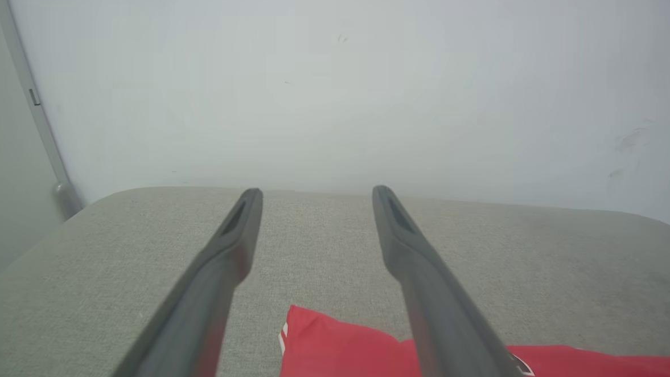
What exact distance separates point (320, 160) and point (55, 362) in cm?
53.1

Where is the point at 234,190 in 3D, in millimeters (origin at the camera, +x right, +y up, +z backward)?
(-182, -3, -502)

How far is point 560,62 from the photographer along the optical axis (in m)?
0.571

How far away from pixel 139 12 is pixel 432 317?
27.66 inches

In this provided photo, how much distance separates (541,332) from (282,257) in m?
0.285

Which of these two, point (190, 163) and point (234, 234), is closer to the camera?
point (234, 234)

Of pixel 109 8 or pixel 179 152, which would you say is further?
pixel 179 152

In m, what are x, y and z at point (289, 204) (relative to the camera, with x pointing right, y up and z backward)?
(-0.076, -0.025, -0.464)

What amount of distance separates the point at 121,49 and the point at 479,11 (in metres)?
0.722

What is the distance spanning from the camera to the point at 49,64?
0.543 metres

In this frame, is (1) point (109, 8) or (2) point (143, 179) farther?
(2) point (143, 179)

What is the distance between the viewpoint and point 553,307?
310 mm

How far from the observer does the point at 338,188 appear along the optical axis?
27.53 inches

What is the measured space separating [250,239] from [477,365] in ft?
0.209

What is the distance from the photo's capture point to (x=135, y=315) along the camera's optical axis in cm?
26.1

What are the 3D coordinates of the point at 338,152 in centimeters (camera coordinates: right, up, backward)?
(0.7, 8.6, -65.5)

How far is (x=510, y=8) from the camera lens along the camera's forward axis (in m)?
0.522

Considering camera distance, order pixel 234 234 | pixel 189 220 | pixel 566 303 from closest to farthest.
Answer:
pixel 234 234
pixel 566 303
pixel 189 220

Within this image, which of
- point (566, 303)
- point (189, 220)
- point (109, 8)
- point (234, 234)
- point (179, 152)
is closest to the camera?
point (234, 234)

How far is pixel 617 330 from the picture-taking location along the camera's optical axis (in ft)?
0.945

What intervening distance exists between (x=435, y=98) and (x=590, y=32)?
0.341m

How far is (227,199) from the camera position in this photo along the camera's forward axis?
46.6 centimetres

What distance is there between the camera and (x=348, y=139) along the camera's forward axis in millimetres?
640
